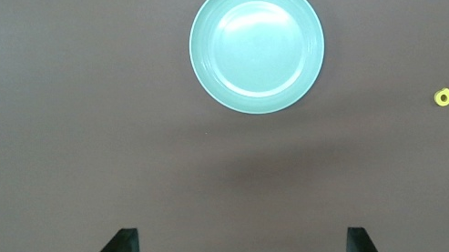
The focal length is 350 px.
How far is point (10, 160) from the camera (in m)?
0.58
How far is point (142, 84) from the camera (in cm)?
55.3
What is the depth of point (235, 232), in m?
0.59
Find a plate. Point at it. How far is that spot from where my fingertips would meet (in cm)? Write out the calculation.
Where the fingertips would meet: pixel (243, 235), depth ≈ 16.4 cm
Plate: pixel (256, 34), depth ≈ 53.0 cm
Forward = object depth - fingertip depth = 53.0 - 16.4 = 36.6 cm
Right of the fingertips ≈ -0.4 cm
Down from the fingertips ≈ -16.5 cm
Distance = sqrt(forward^2 + right^2 + down^2) = sqrt(36.6^2 + (-0.4)^2 + (-16.5)^2) = 40.1 cm
